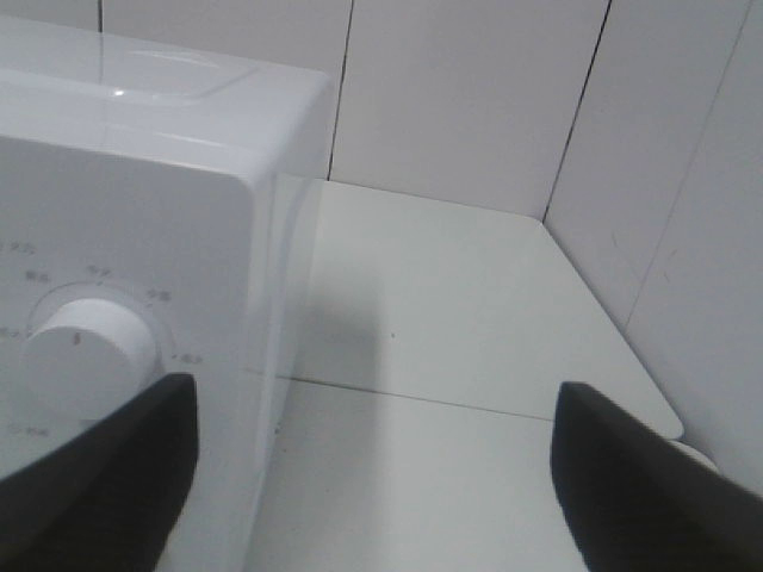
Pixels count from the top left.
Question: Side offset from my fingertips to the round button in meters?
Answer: left by 0.090

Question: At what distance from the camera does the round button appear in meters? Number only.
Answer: 0.189

